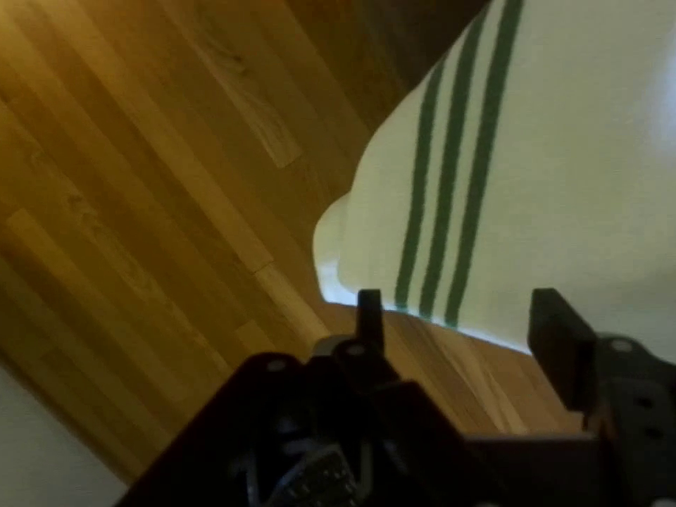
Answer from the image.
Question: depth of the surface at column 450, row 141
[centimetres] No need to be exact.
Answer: I'd say 19 cm.

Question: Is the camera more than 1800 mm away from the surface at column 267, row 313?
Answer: No.

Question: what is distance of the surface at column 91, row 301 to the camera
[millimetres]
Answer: Roughly 1080 mm from the viewpoint.

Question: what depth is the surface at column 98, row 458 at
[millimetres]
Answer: Approximately 1232 mm.

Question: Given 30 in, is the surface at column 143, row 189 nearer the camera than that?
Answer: No.

